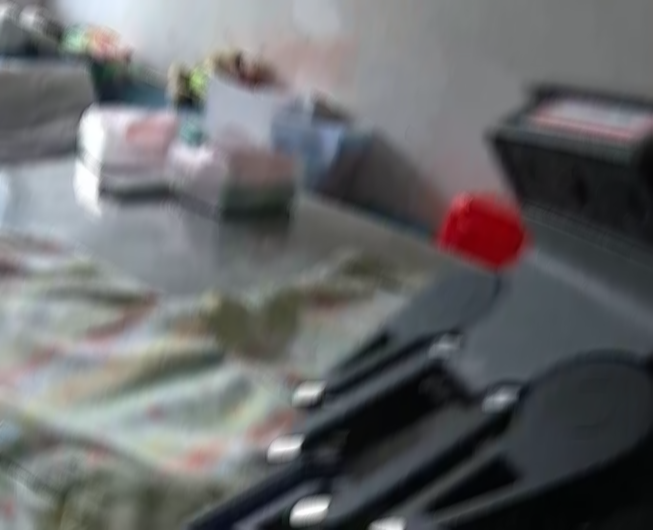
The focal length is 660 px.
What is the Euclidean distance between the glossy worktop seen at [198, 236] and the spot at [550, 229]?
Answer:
321 millimetres
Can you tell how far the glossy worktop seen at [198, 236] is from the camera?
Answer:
460 millimetres
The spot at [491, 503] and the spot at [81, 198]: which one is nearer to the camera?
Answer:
The spot at [491, 503]
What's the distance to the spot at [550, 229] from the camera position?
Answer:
178 millimetres
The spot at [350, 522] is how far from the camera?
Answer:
136 millimetres
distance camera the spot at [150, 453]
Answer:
229 millimetres
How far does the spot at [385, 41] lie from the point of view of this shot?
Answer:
1789 millimetres
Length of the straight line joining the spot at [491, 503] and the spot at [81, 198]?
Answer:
424 millimetres
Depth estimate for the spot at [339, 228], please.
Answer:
580 millimetres
